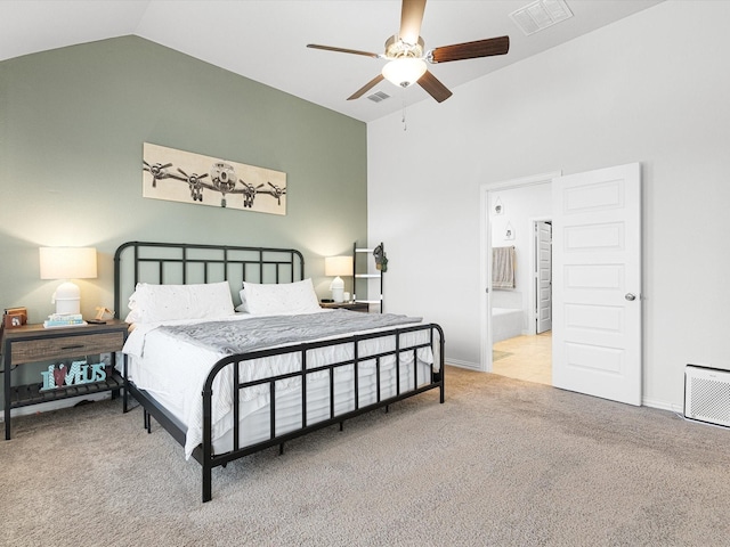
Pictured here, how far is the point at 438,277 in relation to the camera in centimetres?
503

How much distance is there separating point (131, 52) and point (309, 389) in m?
3.65

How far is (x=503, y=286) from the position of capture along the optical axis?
7.38 m

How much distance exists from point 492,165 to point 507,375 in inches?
94.9

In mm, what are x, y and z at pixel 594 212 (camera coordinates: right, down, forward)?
(2112, -561, 3561)

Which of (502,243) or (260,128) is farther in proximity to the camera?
(502,243)

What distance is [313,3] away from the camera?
10.7ft

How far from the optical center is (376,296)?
19.4 ft

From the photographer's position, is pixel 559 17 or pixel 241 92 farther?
pixel 241 92

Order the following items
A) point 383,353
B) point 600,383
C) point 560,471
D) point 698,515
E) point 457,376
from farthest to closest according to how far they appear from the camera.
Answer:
point 457,376, point 600,383, point 383,353, point 560,471, point 698,515

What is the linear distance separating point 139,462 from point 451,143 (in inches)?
176

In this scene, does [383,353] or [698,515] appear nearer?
[698,515]

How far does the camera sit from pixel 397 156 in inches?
218

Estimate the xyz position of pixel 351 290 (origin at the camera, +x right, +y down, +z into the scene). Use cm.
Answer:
(-19, 25, 576)

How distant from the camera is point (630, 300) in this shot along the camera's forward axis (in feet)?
11.1

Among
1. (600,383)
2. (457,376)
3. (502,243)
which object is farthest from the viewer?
(502,243)

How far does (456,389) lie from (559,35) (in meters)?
3.57

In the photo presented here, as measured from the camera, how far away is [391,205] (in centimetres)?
561

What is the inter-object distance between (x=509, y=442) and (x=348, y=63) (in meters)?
3.98

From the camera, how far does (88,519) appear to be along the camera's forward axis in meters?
1.83

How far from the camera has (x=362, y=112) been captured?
18.2ft

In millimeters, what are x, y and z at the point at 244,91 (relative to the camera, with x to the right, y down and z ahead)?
(-1417, -2142, 4562)

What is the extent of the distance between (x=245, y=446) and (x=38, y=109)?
330 centimetres
